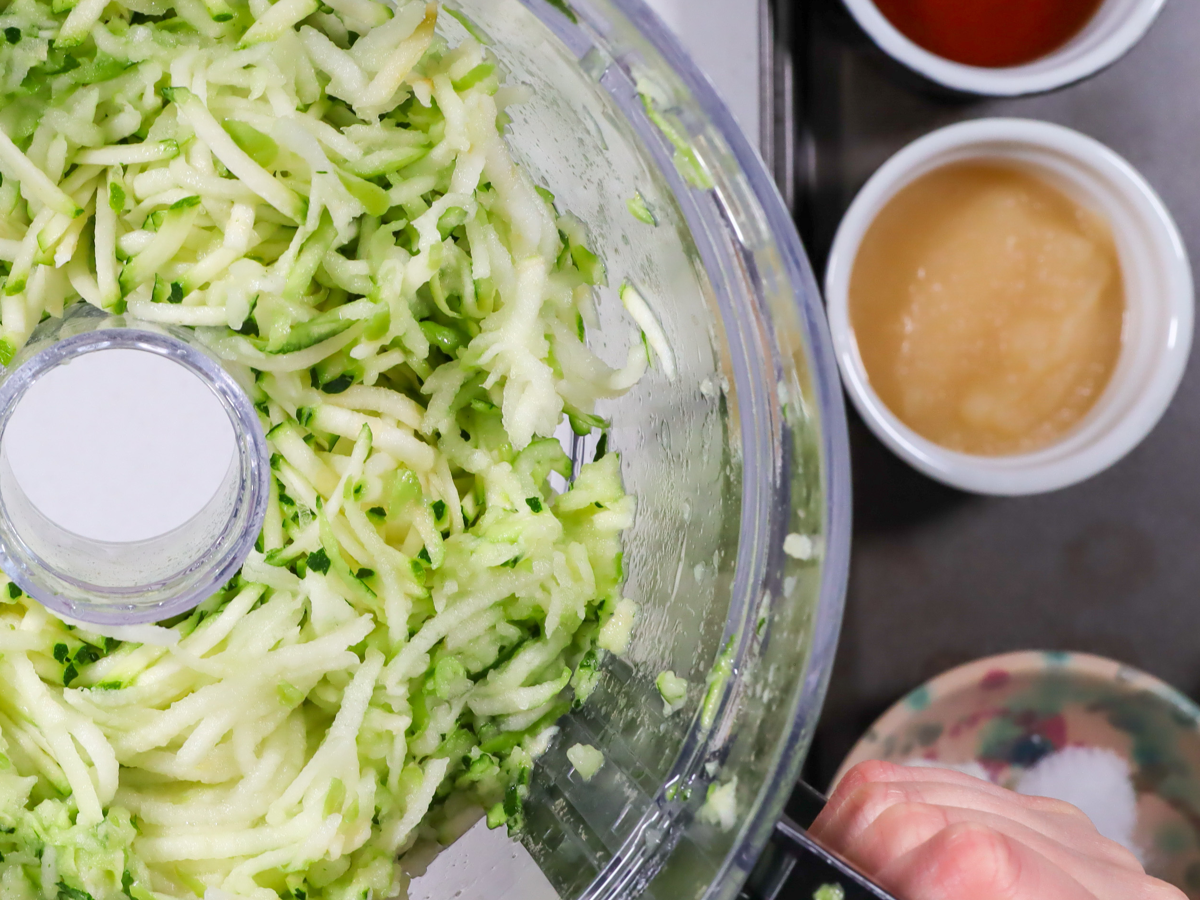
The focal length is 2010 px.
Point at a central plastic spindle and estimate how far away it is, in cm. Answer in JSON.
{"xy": [119, 472], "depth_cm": 31.9}
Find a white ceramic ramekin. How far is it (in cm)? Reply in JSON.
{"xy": [1142, 300], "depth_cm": 36.3}
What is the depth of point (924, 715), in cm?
36.3
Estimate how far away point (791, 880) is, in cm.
25.1
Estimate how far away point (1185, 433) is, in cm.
37.3
